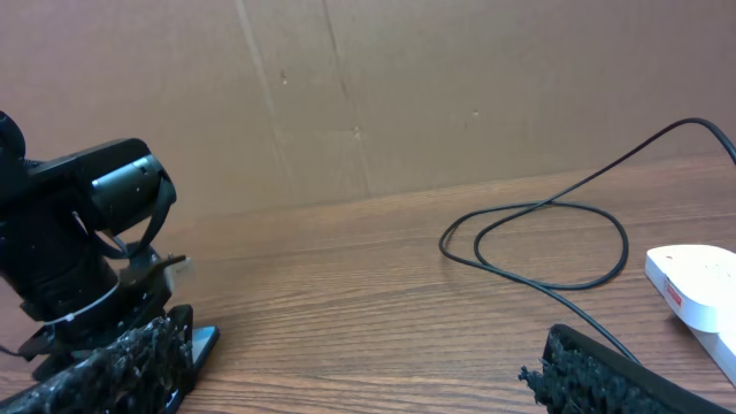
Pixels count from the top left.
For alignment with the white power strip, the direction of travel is right.
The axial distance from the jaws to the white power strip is 17 cm.
